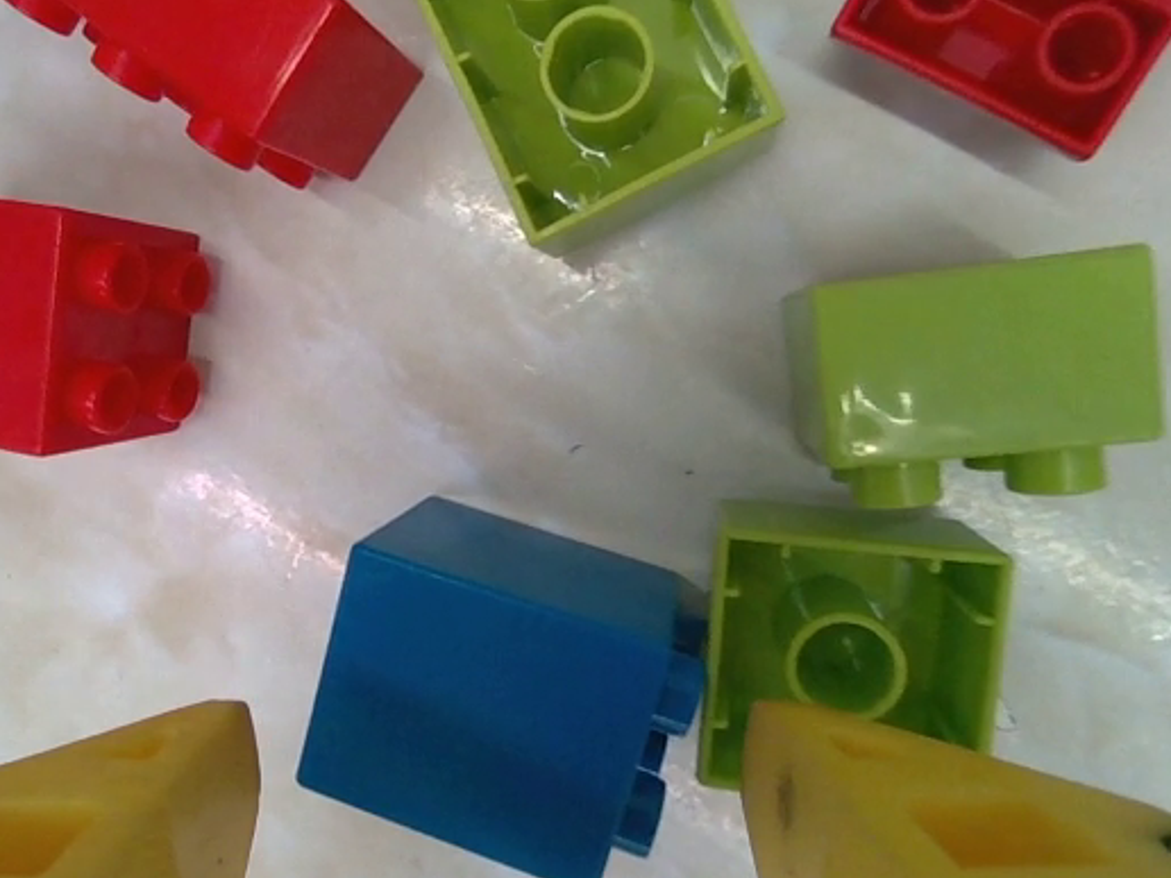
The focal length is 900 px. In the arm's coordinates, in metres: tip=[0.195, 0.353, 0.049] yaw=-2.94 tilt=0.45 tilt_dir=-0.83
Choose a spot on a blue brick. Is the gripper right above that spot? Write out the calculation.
Blue brick: at (495, 684)
Where the gripper would land: (517, 715)
Gap right in the picture ~ -0.002 m
Gap up in the picture ~ 0.004 m
Picture right, in the arm's axes = (cos(yaw), sin(yaw)) = (cos(-2.94), sin(-2.94)) = (-0.980, -0.200)
Picture up, in the arm's axes = (-sin(yaw), cos(yaw)) = (0.200, -0.980)
Move = gap right * picture right + gap up * picture up = -0.002 * (-0.980, -0.200) + 0.004 * (0.200, -0.980) = (0.003, -0.004) m
New position = tip + move = (0.195, 0.353) + (0.003, -0.004) = (0.198, 0.349) m
Length of the move = sqrt(0.003**2 + (-0.004)**2) = 0.005 m
Lined up (within 0.02 m)? 0.005 < 0.02, so yes
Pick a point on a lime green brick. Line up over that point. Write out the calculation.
Lime green brick: at (856, 638)
Where the gripper would land: (517, 715)
Gap right in the picture ~ 0.038 m
Gap up in the picture ~ 0.007 m
Picture right, in the arm's axes = (cos(yaw), sin(yaw)) = (cos(-2.94), sin(-2.94)) = (-0.980, -0.200)
Picture up, in the arm's axes = (-sin(yaw), cos(yaw)) = (0.200, -0.980)
Move = gap right * picture right + gap up * picture up = 0.038 * (-0.980, -0.200) + 0.007 * (0.200, -0.980) = (-0.036, -0.014) m
New position = tip + move = (0.195, 0.353) + (-0.036, -0.014) = (0.159, 0.339) m
Length of the move = sqrt((-0.036)**2 + (-0.014)**2) = 0.039 m
Lined up before moving (within 0.02 m)? 0.039 >= 0.02, so no
